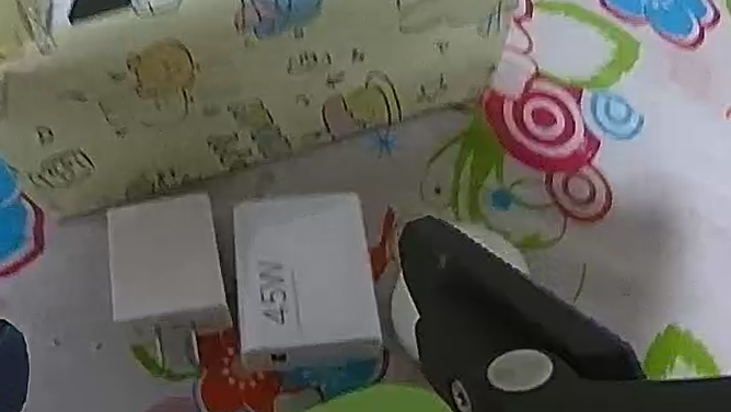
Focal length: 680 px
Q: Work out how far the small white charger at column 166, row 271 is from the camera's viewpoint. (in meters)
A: The small white charger at column 166, row 271 sits about 0.227m away.
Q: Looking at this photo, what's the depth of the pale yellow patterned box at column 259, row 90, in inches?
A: Maybe 9.0in.
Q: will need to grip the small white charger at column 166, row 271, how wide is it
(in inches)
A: Close to 1.5in.
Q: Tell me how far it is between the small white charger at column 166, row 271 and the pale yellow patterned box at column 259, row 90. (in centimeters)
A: approx 7.0cm
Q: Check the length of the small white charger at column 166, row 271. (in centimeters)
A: I'd say 6.2cm.
